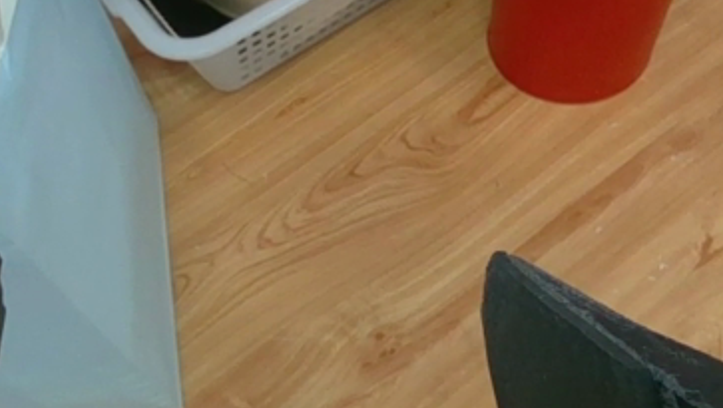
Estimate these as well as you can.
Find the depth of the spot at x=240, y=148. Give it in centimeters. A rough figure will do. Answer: 57 centimeters.
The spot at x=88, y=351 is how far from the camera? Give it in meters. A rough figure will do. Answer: 0.38 meters.
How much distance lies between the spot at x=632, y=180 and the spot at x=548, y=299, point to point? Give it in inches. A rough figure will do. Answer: 18 inches.
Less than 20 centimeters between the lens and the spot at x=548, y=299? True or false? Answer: True.
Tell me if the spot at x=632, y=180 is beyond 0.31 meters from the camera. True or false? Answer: True.
